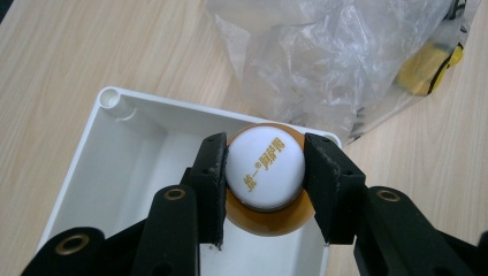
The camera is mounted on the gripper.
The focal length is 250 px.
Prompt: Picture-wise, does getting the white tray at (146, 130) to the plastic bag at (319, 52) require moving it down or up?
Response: up

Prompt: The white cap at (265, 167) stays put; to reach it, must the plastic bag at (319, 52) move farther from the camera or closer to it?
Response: closer

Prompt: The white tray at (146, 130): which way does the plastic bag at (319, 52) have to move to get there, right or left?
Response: left

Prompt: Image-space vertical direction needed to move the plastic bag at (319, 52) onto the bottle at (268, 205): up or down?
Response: down

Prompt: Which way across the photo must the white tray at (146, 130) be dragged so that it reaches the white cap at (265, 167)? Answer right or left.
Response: right

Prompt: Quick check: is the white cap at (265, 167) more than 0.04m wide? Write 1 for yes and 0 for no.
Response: 0

